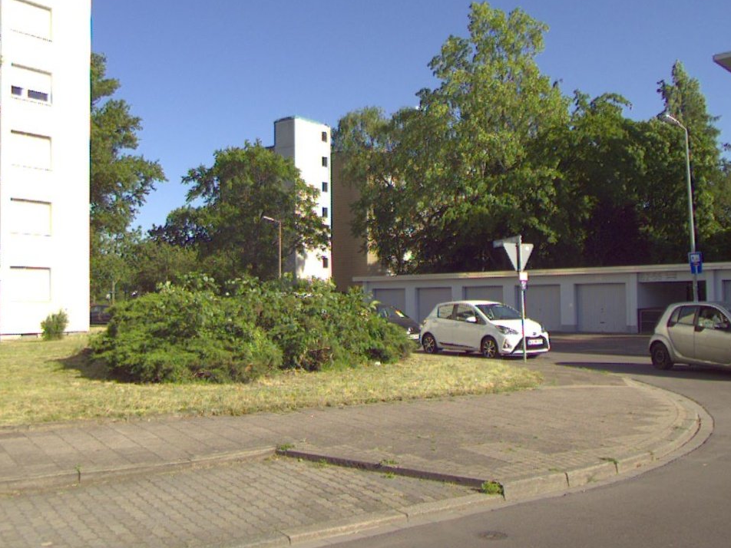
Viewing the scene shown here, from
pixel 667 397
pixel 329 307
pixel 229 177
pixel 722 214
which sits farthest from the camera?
pixel 722 214

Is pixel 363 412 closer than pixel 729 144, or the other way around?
pixel 363 412

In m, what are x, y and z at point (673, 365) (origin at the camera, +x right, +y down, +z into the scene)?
(6.47, 1.88, 16.81)

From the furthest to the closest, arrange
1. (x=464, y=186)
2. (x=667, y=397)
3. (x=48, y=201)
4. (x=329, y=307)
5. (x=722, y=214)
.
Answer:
(x=722, y=214) > (x=464, y=186) > (x=48, y=201) > (x=329, y=307) > (x=667, y=397)

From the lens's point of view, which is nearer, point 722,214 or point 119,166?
point 119,166

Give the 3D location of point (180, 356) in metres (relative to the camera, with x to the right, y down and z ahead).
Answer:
(-2.90, 1.23, 11.48)

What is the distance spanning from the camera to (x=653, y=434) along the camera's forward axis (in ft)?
27.6

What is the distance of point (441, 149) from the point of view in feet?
149

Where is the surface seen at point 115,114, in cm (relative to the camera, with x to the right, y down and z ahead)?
(-2370, -1449, 6953)

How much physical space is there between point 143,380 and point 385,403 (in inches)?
154

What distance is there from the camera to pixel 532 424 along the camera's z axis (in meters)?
8.62

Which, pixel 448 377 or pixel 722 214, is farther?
pixel 722 214

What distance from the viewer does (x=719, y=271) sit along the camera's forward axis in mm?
32157

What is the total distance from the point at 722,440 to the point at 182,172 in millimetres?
60797

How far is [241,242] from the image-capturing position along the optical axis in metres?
62.9

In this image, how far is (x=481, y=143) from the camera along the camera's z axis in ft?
162

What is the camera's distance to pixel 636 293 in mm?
34484

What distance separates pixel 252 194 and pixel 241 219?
12.0ft

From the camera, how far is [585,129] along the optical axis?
40.0 meters

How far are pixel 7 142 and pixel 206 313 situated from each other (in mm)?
22538

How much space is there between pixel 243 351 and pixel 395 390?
276cm

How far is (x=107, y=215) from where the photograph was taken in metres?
67.4

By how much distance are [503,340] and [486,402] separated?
10064 mm
